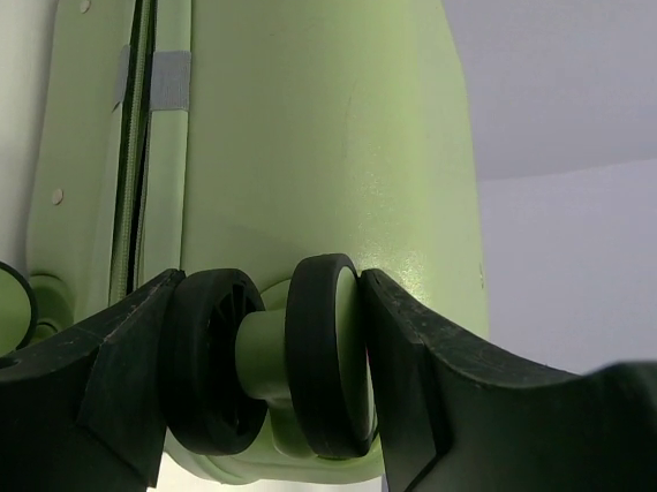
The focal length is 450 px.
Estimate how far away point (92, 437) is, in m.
0.072
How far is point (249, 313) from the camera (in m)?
0.129
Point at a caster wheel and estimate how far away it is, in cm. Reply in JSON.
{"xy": [212, 417], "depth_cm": 10.8}
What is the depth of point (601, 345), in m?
0.774
